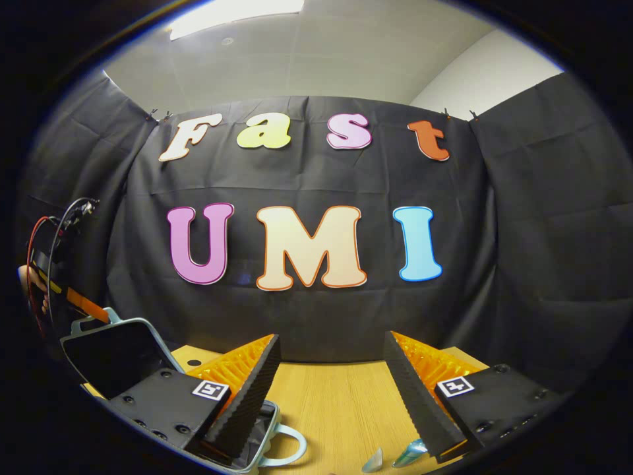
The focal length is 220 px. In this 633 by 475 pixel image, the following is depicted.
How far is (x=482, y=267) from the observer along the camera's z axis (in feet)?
2.383

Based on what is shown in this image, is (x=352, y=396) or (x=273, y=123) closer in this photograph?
(x=352, y=396)

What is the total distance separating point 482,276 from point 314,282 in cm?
76.6

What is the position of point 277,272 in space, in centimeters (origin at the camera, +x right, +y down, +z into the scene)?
(-13.0, 12.9, 67.9)

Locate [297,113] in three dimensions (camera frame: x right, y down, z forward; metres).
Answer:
(-0.103, -0.660, 0.833)

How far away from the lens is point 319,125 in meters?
0.828

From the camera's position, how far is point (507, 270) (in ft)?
2.214

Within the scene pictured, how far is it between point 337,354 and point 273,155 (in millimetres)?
894

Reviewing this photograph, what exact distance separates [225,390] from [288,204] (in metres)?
0.701

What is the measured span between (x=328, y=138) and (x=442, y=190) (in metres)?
0.560

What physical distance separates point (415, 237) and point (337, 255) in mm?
308

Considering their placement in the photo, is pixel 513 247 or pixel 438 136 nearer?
pixel 513 247

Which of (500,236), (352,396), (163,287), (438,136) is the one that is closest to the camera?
(352,396)

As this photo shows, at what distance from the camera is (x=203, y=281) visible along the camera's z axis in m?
0.647

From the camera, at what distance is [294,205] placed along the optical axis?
73.3cm

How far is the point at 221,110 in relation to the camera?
0.825 metres

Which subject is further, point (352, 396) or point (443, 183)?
point (443, 183)

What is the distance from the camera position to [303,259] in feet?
2.297

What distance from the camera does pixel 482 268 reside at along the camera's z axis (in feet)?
2.381

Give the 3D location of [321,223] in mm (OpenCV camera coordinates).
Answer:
(17, -54, 735)

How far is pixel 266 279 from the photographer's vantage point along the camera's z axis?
26.38 inches

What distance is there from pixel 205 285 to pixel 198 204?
0.338 m

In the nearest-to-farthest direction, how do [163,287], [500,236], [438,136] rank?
[163,287]
[500,236]
[438,136]
